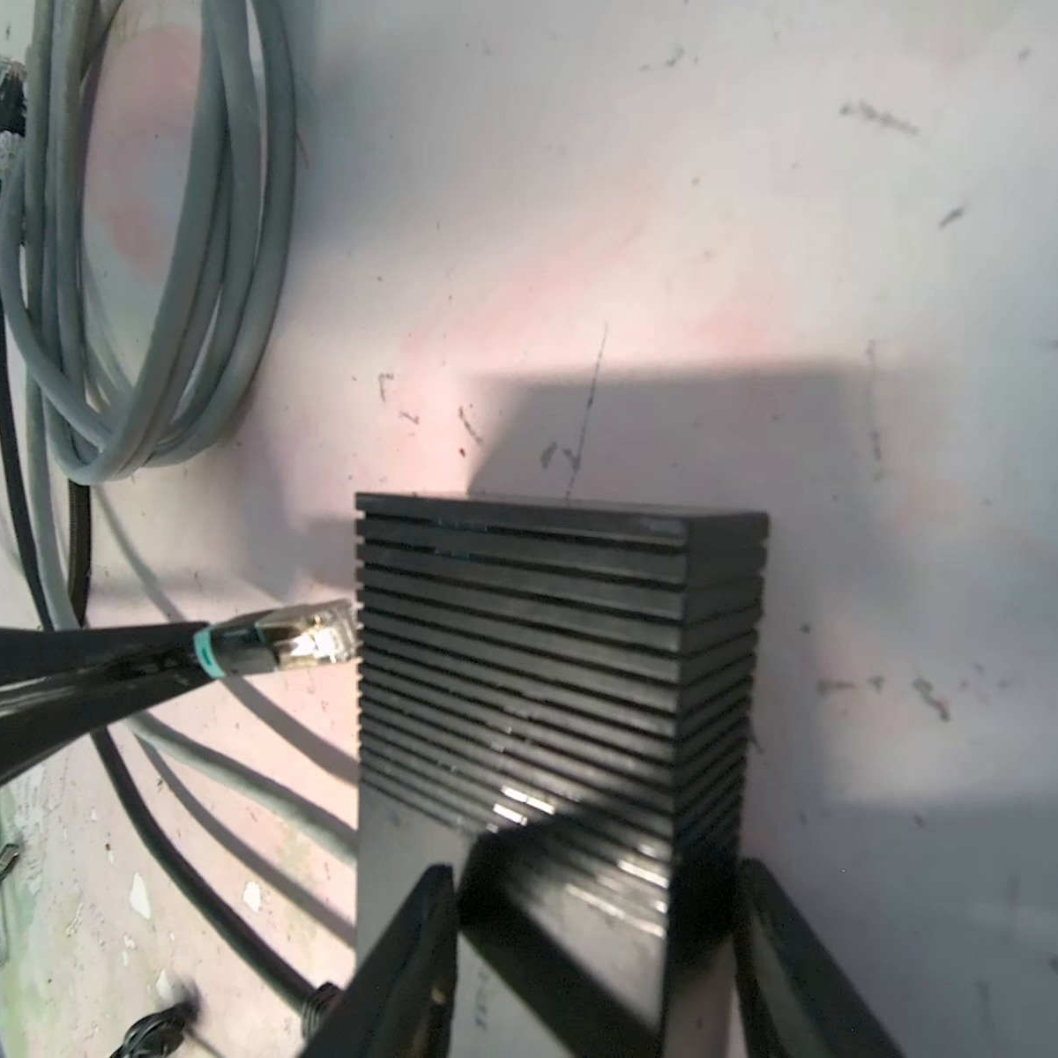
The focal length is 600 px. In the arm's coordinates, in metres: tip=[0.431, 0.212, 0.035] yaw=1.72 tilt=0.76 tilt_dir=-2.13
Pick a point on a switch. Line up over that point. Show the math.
Switch: at (548, 642)
Spot straight below the gripper: (577, 894)
Offset right in the picture ≈ 0.004 m
Offset up in the picture ≈ 0.040 m
Picture right, in the arm's axes = (cos(yaw), sin(yaw)) = (cos(1.72), sin(1.72)) = (-0.149, 0.989)
Picture up, in the arm's axes = (-sin(yaw), cos(yaw)) = (-0.989, -0.149)
Move = offset right × picture right + offset up × picture up = 0.004 × (-0.149, 0.989) + 0.040 × (-0.989, -0.149) = (-0.040, -0.002) m
Target = tip + move = (0.431, 0.212) + (-0.040, -0.002) = (0.391, 0.210) m
Distance to move = √((-0.040)² + (-0.002)²) = 0.040 m
Already lined up (within 0.02 m)? 0.040 ≥ 0.02, so no
